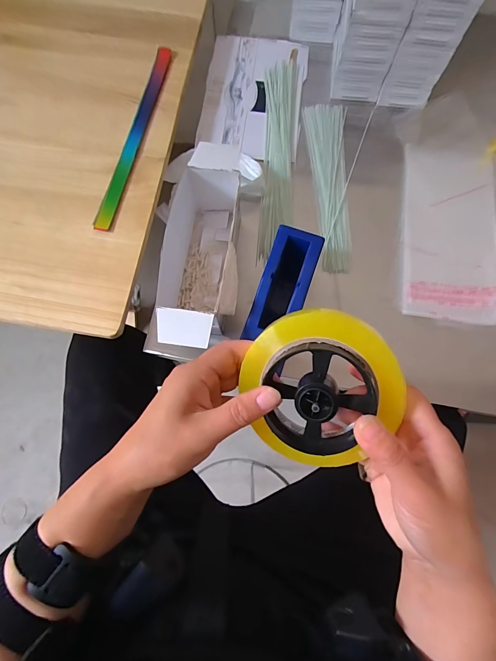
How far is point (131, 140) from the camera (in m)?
0.525
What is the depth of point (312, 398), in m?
0.215
